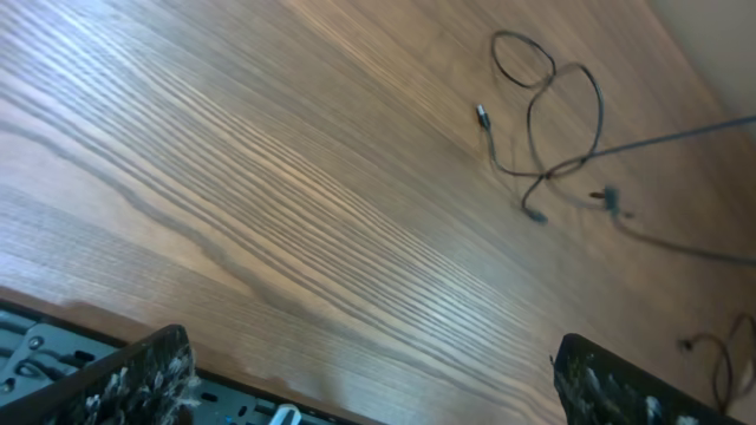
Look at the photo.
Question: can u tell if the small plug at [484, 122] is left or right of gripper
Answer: right

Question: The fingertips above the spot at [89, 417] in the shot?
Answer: yes

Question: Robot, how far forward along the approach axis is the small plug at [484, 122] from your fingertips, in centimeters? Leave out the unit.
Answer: 41.8

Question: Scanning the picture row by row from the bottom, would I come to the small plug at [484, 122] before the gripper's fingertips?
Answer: no

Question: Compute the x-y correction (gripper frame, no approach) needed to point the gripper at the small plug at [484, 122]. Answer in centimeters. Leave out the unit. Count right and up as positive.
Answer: [13.4, -3.8]

